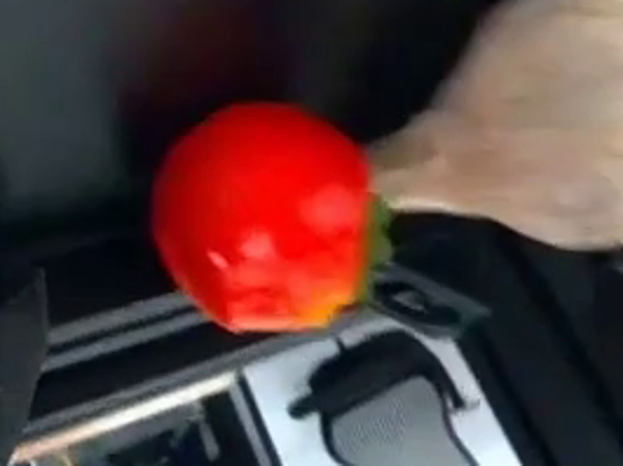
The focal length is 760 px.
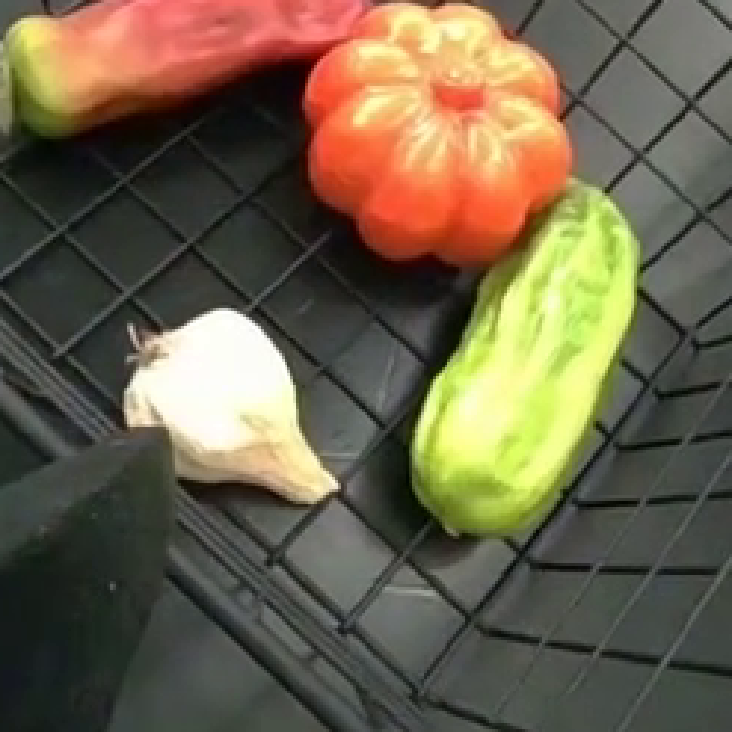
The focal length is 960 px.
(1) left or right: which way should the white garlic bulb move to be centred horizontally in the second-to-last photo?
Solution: Left.
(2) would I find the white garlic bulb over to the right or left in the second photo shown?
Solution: Left.
